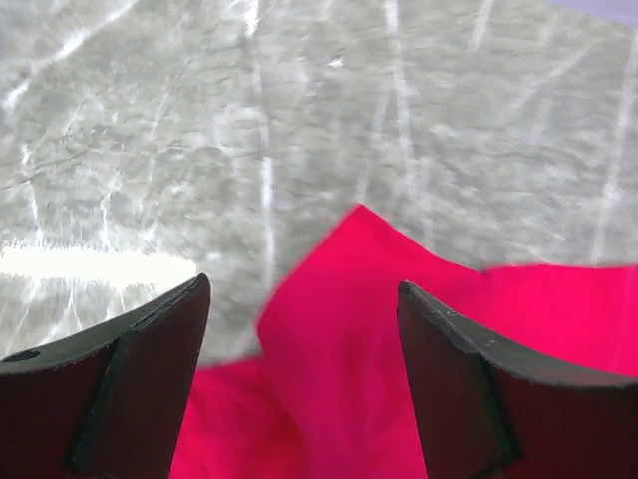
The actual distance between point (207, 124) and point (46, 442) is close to 20.0 cm.
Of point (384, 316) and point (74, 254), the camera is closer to point (74, 254).
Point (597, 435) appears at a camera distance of 4.8 cm.
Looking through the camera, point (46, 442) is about 6.4 cm away.
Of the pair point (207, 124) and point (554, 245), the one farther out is point (554, 245).
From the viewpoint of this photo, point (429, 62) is 27.9 cm away.
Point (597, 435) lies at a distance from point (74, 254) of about 23.2 cm.
